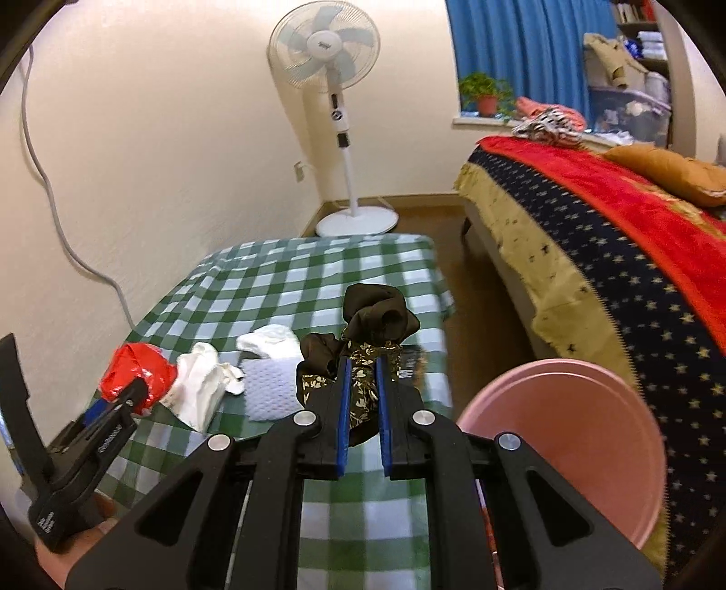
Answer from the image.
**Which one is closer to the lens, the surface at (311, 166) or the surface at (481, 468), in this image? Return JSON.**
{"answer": "surface at (481, 468)"}

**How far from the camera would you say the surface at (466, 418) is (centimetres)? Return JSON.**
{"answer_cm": 21.6}

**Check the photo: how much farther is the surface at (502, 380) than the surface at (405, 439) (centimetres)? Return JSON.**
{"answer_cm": 16.4}

